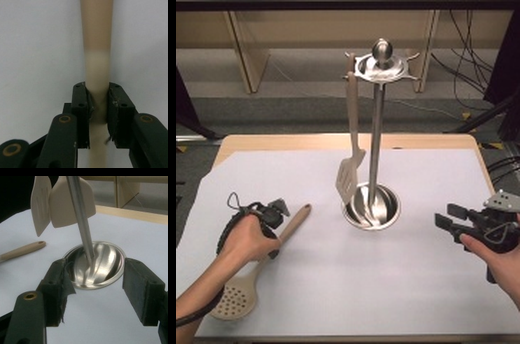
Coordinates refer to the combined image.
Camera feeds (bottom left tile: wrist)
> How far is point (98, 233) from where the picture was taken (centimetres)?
approx. 40.8cm
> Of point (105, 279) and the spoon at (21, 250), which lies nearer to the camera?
point (105, 279)
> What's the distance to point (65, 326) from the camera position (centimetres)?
approx. 23.8cm
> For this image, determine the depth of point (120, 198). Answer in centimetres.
approx. 173.9cm
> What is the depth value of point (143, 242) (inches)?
approx. 13.8in
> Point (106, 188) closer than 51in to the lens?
no
